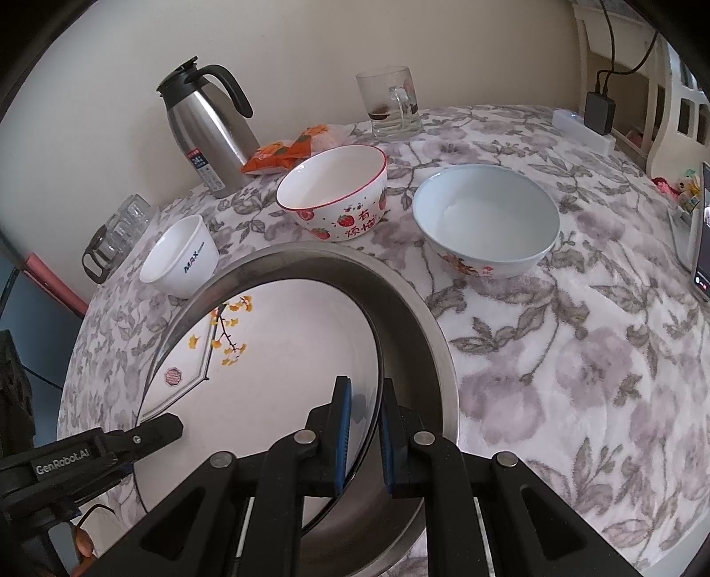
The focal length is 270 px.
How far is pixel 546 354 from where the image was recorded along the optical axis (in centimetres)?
16.0

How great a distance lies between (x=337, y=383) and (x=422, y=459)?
0.053 m

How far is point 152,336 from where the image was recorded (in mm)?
302

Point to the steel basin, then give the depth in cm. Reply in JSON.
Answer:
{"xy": [426, 337], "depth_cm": 13.0}

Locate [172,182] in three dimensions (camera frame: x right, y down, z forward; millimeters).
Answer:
(-496, -347, 537)

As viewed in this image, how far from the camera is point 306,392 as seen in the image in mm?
152

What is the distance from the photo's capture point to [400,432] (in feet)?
0.264

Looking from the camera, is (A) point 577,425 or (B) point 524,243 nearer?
(A) point 577,425

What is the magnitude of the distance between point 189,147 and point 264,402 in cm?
44.9

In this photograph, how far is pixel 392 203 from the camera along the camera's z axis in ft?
0.917

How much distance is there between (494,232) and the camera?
0.663 ft

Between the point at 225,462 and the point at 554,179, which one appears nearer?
the point at 225,462

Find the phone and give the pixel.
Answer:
(704, 231)

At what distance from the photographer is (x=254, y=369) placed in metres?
0.176

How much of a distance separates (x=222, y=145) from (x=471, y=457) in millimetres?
508

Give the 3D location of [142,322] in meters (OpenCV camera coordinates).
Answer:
(-0.337, 0.015, 0.327)

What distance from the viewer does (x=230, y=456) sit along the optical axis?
0.065m

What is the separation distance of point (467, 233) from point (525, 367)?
0.382 feet

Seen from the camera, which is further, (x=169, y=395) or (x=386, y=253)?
(x=386, y=253)
